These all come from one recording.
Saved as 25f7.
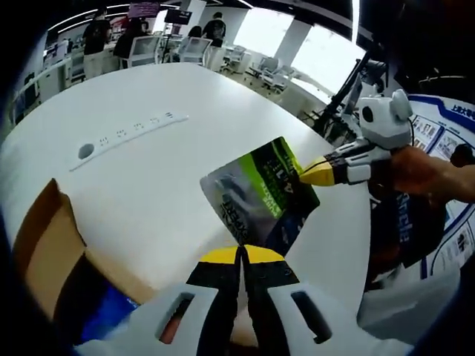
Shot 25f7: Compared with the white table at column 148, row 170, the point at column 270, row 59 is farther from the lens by 3.06 meters.
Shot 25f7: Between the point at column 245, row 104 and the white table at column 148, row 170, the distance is 0.41 meters.
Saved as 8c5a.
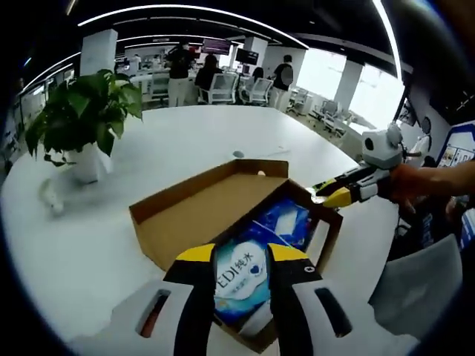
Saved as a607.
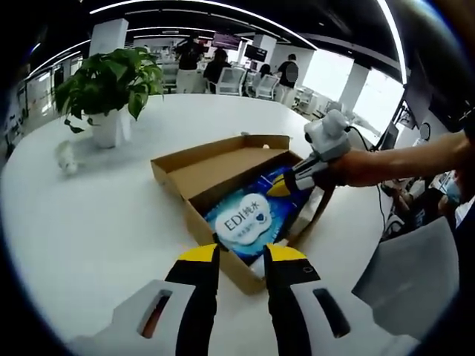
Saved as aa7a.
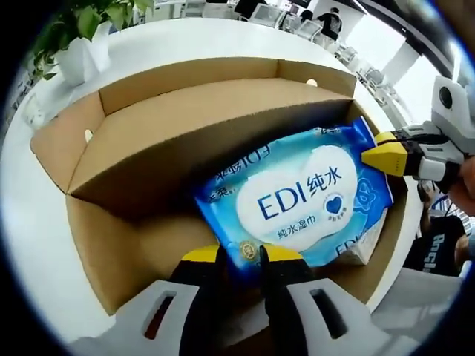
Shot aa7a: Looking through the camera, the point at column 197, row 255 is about 0.09 meters away.
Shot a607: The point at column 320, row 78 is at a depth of 4.22 meters.
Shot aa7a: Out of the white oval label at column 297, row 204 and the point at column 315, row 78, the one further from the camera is the point at column 315, row 78.
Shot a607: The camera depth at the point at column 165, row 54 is 3.80 meters.
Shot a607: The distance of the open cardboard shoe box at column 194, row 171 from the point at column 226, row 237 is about 0.16 meters.
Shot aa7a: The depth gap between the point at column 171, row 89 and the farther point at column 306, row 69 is 0.03 meters.
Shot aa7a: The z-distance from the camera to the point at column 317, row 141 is 0.12 meters.
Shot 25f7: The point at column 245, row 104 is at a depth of 0.51 meters.
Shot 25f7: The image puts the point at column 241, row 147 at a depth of 0.34 meters.
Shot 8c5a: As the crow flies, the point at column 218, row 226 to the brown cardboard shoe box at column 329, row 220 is 0.23 meters.
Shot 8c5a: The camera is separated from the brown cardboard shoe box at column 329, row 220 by 0.29 meters.
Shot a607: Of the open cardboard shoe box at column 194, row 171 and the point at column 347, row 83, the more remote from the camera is the point at column 347, row 83.
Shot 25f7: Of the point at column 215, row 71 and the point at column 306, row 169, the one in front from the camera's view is the point at column 306, row 169.
